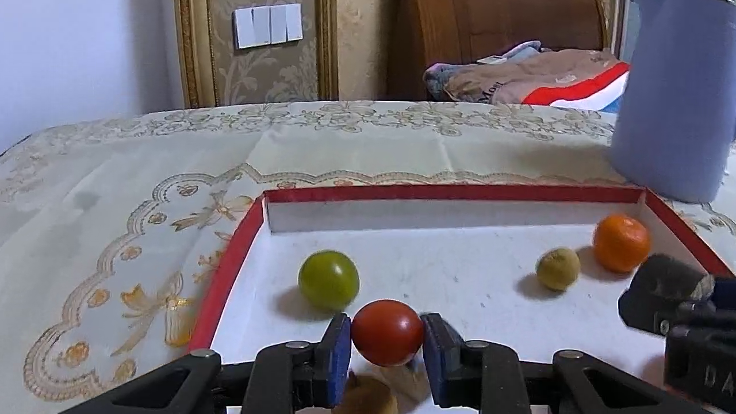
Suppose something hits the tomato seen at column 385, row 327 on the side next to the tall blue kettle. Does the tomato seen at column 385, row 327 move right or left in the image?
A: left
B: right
A

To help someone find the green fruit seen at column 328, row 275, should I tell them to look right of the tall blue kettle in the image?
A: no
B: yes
A

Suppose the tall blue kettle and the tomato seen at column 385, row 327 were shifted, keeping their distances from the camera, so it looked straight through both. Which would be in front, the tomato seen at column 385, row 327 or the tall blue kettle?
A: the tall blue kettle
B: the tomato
B

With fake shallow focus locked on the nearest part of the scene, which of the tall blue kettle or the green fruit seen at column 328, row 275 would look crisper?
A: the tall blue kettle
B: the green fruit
B

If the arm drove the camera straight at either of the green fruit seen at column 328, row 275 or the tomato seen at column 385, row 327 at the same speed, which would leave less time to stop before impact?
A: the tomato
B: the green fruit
A

